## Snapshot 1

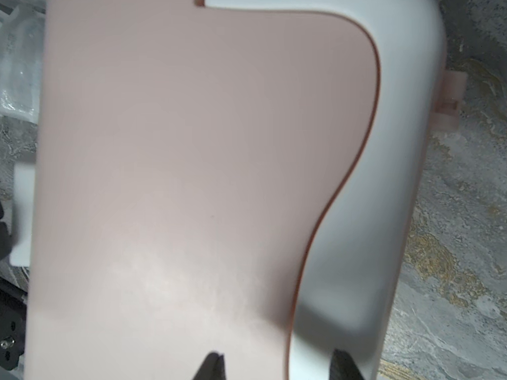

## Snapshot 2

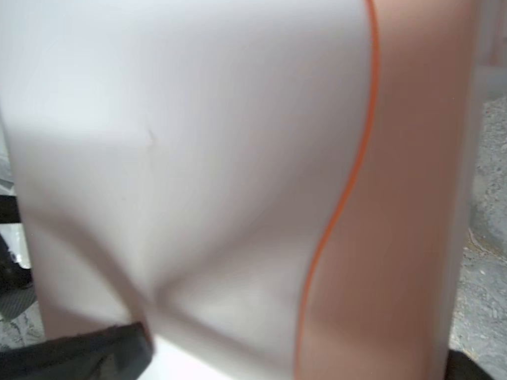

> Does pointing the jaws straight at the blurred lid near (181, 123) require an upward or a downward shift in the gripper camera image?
up
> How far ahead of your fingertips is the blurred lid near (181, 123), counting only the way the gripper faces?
1.2 cm
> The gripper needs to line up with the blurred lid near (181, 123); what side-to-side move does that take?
2.4 cm left
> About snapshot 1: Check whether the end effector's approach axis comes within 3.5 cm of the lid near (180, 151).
no
